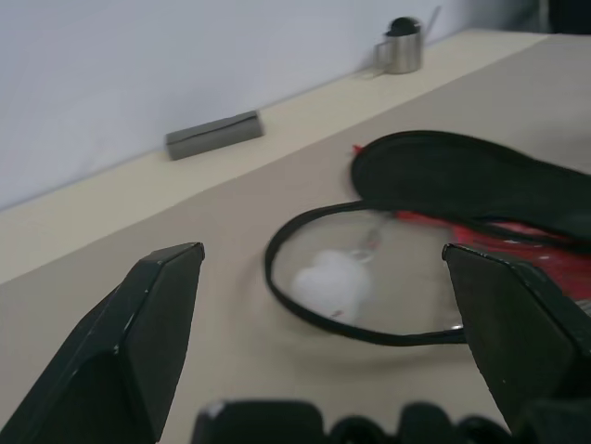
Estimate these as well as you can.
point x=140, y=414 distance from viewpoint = 6.4 cm
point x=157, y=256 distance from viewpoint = 8.1 cm
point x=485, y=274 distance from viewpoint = 8.3 cm
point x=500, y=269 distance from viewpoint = 7.8 cm
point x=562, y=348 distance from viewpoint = 6.1 cm
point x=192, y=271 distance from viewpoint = 9.2 cm
